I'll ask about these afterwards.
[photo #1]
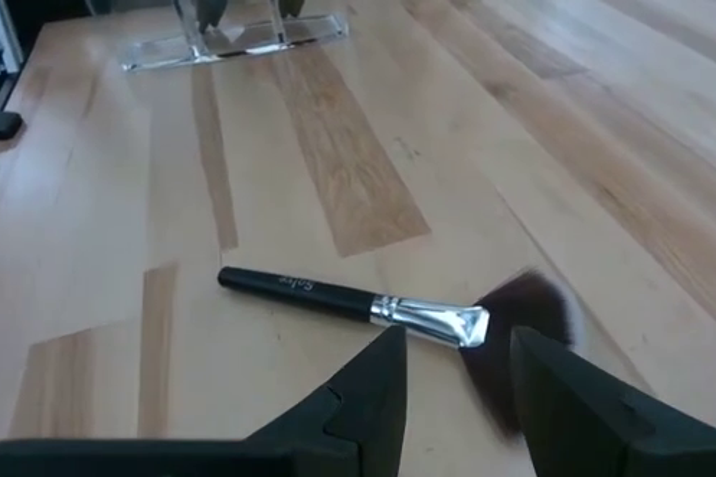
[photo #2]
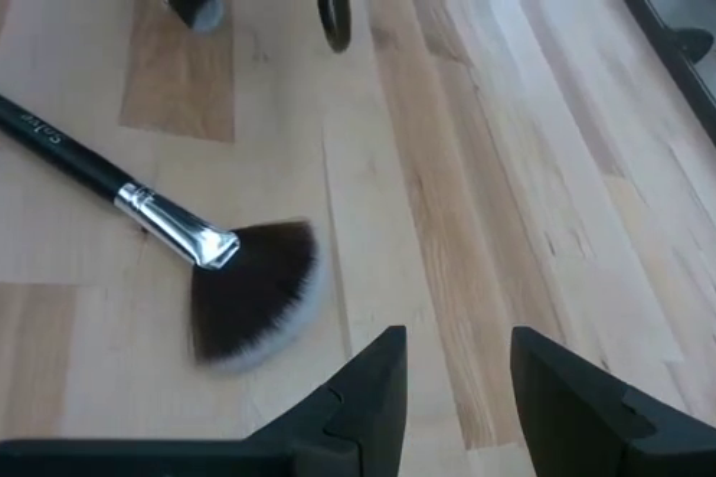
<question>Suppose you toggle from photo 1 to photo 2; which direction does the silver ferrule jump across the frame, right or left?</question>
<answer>Left.</answer>
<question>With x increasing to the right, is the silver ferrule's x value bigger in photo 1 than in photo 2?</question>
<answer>Yes.</answer>
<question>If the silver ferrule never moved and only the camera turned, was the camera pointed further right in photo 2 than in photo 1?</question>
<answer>Yes.</answer>
